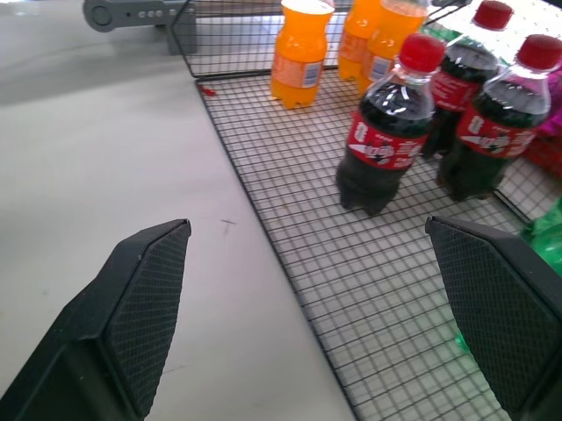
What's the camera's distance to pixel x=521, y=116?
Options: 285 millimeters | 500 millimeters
285 millimeters

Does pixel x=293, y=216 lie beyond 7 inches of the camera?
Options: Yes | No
Yes

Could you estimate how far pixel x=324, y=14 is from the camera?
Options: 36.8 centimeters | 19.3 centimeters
36.8 centimeters

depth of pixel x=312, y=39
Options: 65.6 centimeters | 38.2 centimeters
38.2 centimeters

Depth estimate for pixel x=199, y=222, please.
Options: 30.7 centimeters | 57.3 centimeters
30.7 centimeters

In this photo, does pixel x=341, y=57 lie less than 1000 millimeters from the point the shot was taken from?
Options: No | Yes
Yes

